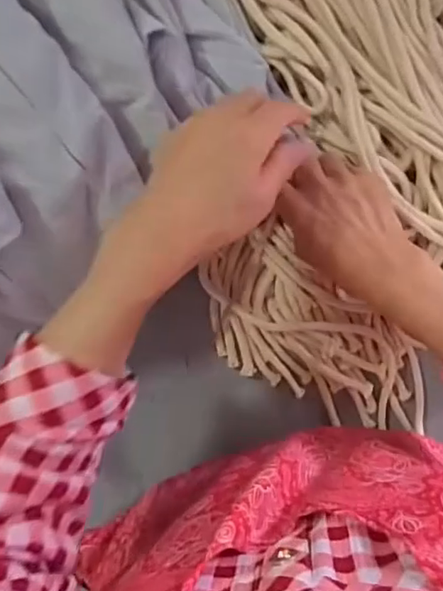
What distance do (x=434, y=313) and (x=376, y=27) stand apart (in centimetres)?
21.4

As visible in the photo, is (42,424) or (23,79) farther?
(23,79)

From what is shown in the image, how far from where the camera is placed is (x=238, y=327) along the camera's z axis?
47.2 centimetres

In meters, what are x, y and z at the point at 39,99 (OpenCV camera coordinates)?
(-0.100, -0.112, 0.327)

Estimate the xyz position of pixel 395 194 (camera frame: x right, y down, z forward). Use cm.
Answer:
(13.1, -7.6, 39.1)

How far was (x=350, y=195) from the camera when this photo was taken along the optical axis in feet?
1.160

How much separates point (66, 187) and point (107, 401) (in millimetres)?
132

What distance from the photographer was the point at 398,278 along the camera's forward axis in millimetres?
343

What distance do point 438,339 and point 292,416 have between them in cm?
18.2

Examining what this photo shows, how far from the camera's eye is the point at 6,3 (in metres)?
0.311

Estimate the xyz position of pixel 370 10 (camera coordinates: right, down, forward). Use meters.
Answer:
(0.108, -0.206, 0.375)

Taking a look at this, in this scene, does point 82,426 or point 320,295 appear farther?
point 320,295

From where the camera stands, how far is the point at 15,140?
336 mm

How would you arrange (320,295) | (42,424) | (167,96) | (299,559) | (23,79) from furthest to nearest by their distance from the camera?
(320,295), (167,96), (23,79), (42,424), (299,559)

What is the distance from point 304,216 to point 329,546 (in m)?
0.196

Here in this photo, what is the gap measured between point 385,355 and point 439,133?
0.611 ft

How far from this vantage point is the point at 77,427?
0.303 metres

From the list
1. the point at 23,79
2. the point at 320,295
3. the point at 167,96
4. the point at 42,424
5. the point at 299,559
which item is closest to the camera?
the point at 299,559

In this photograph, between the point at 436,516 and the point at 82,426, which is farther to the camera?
the point at 82,426

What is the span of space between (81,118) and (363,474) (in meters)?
0.268

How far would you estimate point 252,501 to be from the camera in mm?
305

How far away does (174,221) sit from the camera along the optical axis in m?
0.288

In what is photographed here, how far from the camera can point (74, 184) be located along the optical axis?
348 millimetres
